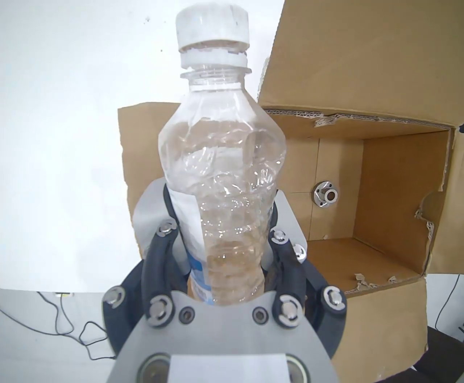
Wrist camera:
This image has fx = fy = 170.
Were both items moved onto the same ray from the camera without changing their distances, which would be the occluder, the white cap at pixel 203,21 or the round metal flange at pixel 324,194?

the white cap

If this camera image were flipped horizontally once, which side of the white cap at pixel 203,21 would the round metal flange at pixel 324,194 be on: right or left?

left

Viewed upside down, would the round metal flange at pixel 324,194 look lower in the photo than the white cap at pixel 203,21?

no

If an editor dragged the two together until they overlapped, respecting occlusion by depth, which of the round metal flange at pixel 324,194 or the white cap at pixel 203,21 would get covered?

the round metal flange

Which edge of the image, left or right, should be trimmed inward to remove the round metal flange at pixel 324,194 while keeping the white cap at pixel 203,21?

right

